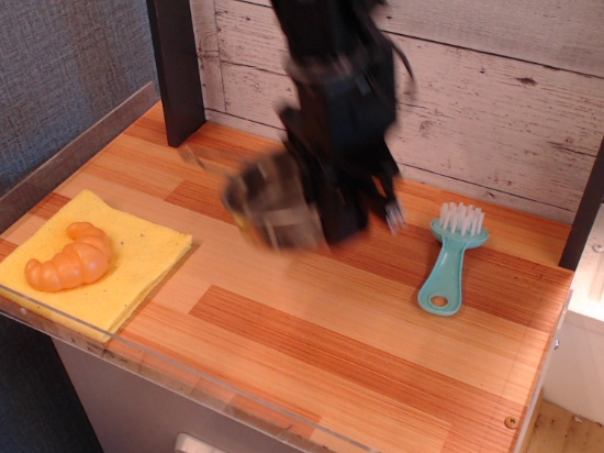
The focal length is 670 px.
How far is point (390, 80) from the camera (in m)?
0.342
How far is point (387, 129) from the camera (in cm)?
35.5
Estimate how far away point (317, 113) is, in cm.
33.7
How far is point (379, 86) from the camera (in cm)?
34.0
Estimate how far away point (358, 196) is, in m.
0.355
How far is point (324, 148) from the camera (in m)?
0.349
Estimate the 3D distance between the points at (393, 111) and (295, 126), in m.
0.055
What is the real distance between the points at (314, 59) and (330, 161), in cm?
6.7
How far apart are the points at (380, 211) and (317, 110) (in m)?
0.060
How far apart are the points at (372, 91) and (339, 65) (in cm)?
3.0
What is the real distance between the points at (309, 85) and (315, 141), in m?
0.033
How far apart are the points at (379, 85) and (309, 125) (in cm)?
4.2
